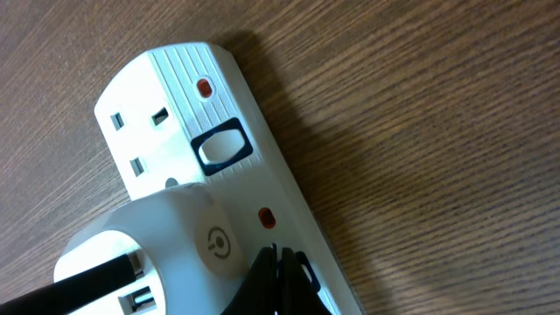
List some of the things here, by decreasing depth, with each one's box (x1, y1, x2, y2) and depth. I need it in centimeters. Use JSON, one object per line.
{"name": "white power strip", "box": [94, 43, 360, 314], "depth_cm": 10.9}
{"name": "white smart plug", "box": [54, 184, 248, 315], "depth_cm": 7.5}

